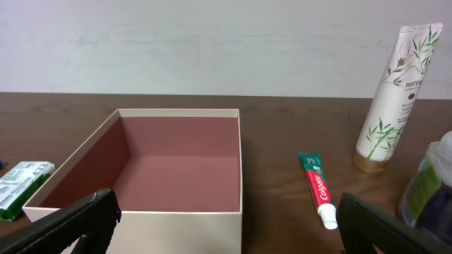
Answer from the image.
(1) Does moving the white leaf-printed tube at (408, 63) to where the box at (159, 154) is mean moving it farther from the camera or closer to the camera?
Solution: Farther.
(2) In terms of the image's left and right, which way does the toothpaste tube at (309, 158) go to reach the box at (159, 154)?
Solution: Left.
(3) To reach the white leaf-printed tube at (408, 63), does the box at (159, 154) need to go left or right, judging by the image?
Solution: Right.
